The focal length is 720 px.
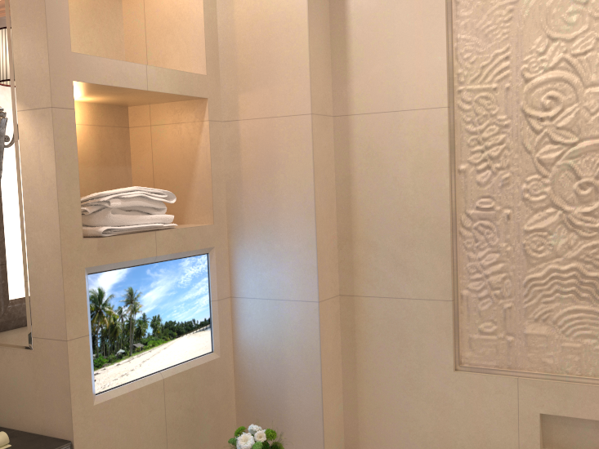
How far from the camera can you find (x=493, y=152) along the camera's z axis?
2.31 metres

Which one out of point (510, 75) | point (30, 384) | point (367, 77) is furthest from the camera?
point (367, 77)

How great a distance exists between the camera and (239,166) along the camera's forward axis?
261 centimetres

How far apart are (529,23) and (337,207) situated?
0.88 meters

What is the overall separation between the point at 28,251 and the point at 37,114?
1.26ft

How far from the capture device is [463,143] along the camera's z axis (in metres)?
2.36

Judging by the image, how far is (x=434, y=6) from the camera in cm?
235

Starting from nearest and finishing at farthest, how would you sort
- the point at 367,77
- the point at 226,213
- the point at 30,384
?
the point at 30,384
the point at 367,77
the point at 226,213

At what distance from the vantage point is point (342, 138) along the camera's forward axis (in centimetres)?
256

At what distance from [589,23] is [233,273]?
4.75 ft

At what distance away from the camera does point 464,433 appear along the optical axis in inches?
94.6

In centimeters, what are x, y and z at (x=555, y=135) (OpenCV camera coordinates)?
(79, -27, 221)

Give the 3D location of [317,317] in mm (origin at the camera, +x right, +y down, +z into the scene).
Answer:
(62, 319, 2487)

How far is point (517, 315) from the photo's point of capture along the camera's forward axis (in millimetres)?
2309

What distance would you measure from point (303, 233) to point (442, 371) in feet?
2.18

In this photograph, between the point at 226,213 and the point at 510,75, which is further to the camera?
the point at 226,213

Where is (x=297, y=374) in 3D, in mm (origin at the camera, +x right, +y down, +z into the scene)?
(-5, 528, 2546)

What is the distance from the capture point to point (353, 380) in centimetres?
260

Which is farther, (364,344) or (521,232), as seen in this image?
(364,344)

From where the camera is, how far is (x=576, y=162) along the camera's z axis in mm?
2188

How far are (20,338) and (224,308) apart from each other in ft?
2.46

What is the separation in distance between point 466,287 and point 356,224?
0.44 m

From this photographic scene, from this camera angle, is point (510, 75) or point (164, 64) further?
point (164, 64)
